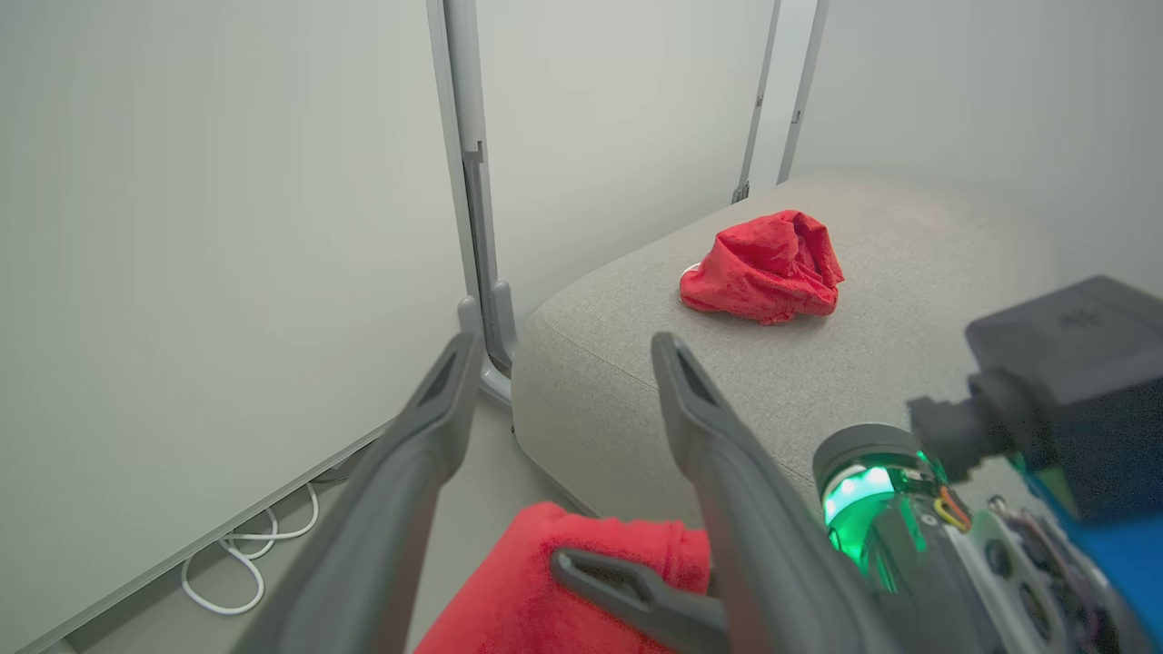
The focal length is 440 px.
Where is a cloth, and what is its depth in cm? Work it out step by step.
Location: (765, 278)
Endpoints: (750, 220), (767, 323)
Size in the image = sqrt((767 - 750)^2 + (323 - 220)^2) = 104 px
Real size: about 11.2 cm
Depth = focal length * real size / size in the image = 440 * 11.2 / 104 = 47.4 cm
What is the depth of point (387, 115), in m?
0.578
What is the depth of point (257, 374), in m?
0.567
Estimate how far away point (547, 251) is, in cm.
91.8
